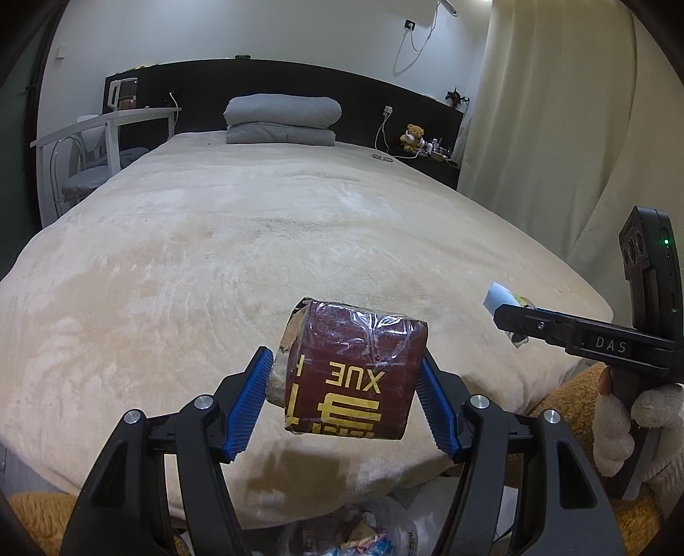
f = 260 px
From the lens, the bed at x=257, y=240 is about 37 centimeters away.
From the lens, the folded grey duvet at x=282, y=120 is about 125 centimeters away.
From the lens, the dark red packet at x=355, y=377 is about 10 centimeters away.
From the lens, the wrapper at x=498, y=297 is about 18 centimeters away.
From the lens, the spot at pixel x=256, y=471 is about 15 centimeters away.
